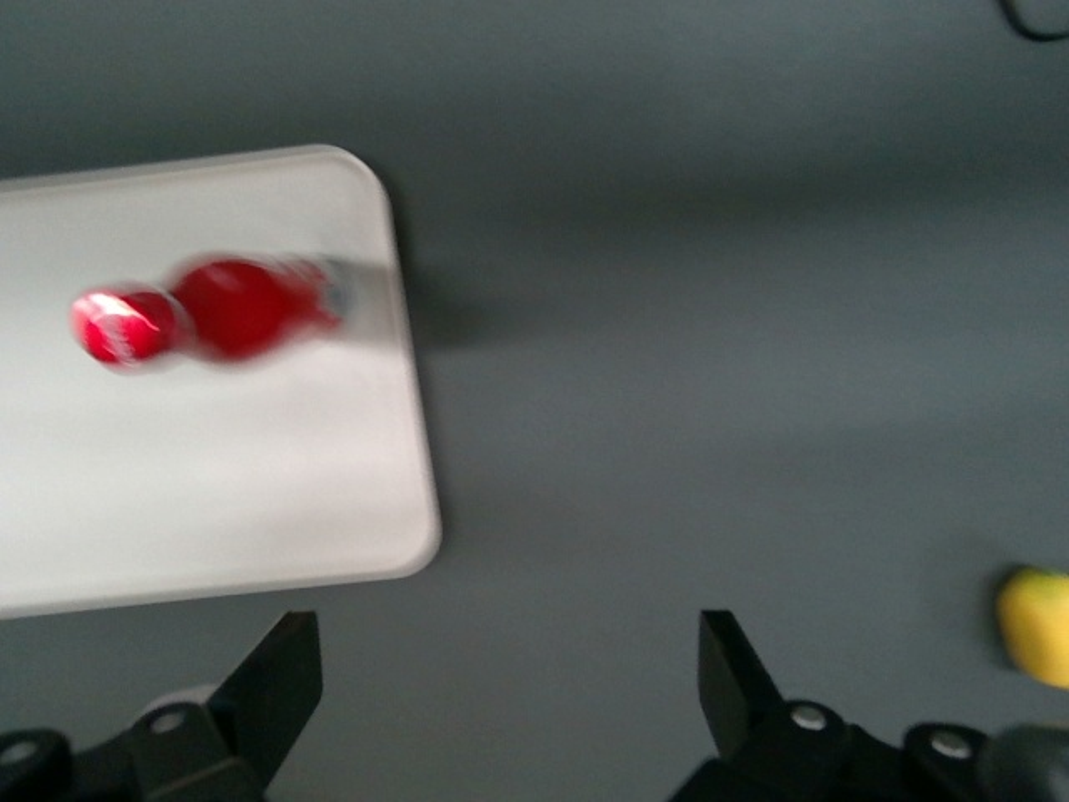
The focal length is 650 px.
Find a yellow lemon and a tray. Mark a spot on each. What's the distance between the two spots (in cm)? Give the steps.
Yellow lemon: at (1036, 622), depth ≈ 40.5 cm
Tray: at (199, 483), depth ≈ 41.1 cm
Difference across the image ≈ 54.1 cm
Depth difference = 41.1 - 40.5 = 0.6 cm
Straight-line distance = √(difference across the image² + depth difference²) = √(54.1² + 0.6²) = 54.1 cm
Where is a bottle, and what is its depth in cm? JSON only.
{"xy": [216, 309], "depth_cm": 26.2}
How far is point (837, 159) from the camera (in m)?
0.38
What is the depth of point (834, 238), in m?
0.39
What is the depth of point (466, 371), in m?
0.40
